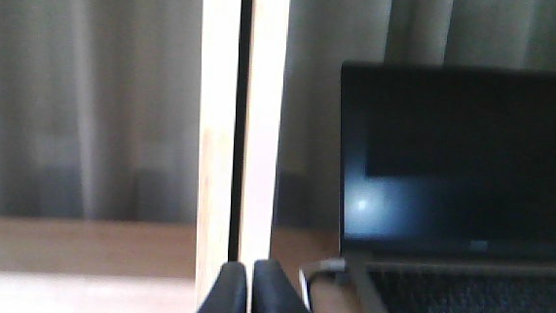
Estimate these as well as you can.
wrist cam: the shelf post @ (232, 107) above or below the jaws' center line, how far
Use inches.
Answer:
Up: 0.6 in
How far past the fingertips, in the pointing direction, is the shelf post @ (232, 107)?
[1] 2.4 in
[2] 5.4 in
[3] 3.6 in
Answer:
2
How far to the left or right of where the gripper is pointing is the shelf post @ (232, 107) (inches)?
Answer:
Left: 0.2 in
